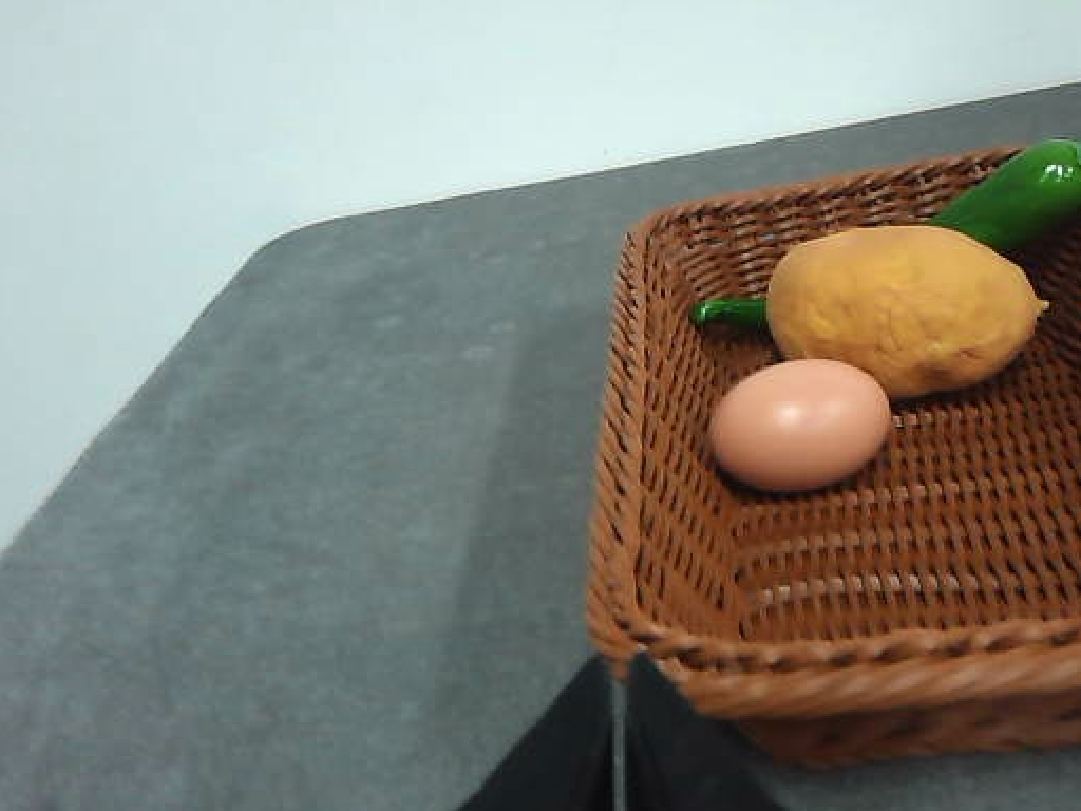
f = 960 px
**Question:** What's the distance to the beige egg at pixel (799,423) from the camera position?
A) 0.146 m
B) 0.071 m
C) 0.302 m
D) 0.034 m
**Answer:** C

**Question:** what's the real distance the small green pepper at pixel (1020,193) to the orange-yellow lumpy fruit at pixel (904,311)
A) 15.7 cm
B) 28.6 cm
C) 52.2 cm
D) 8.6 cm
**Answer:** D

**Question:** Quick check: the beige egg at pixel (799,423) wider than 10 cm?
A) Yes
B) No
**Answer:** B

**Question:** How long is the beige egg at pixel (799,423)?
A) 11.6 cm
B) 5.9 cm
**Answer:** B

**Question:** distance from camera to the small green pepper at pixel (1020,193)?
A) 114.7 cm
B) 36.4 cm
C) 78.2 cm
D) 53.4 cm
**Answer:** B

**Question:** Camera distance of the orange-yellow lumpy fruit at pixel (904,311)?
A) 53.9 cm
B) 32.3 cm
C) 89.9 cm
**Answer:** B

